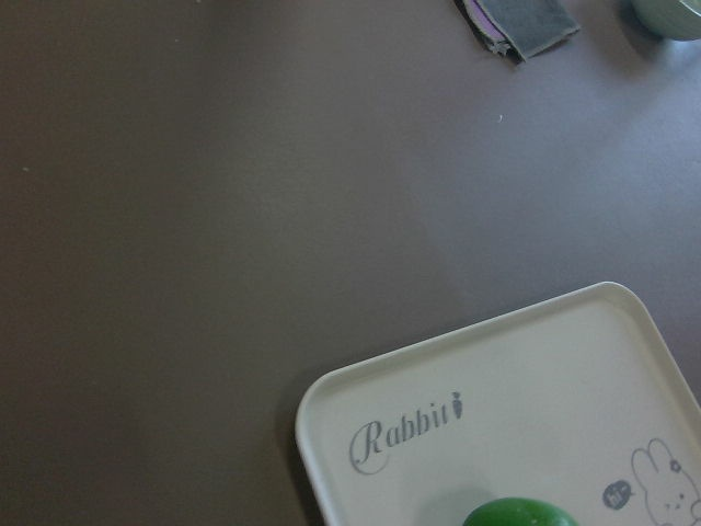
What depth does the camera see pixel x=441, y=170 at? 16.0 in
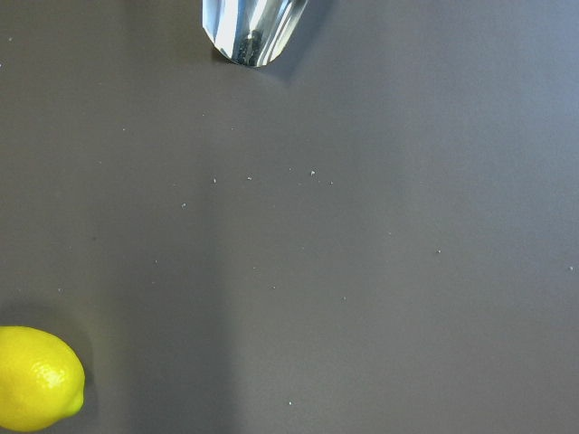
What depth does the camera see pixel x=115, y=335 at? 13.6 in
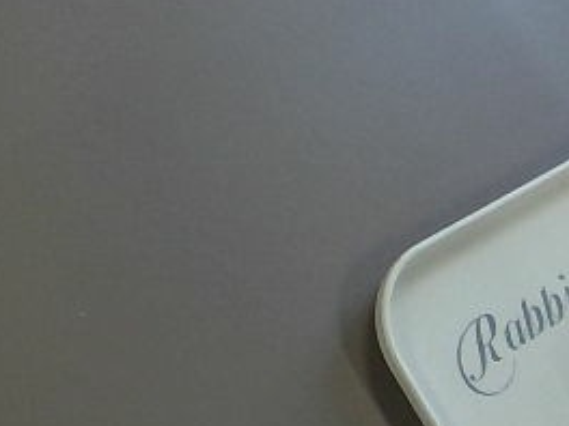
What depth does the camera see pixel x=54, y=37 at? 14.6 in
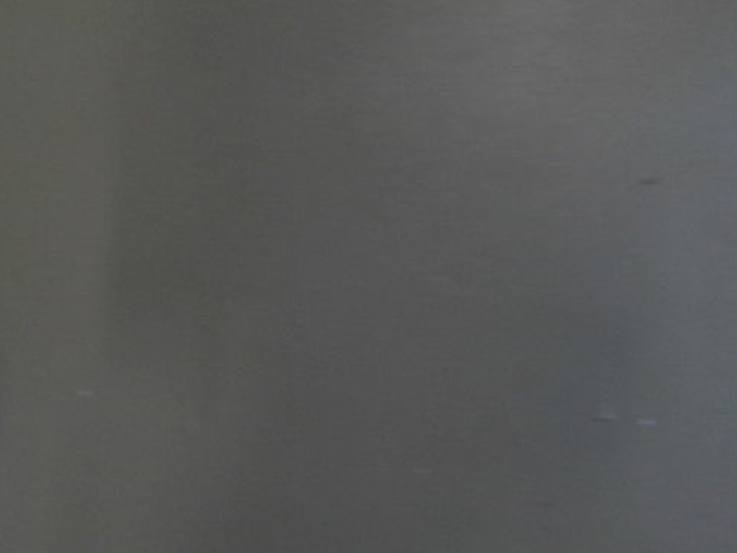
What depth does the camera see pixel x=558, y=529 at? 10.6 in
